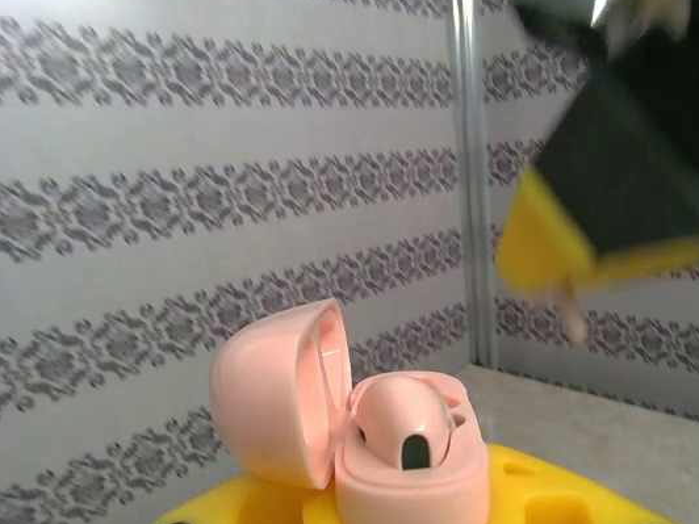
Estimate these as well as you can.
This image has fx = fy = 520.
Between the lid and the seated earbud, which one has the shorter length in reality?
seated earbud

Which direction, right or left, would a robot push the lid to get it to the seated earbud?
right

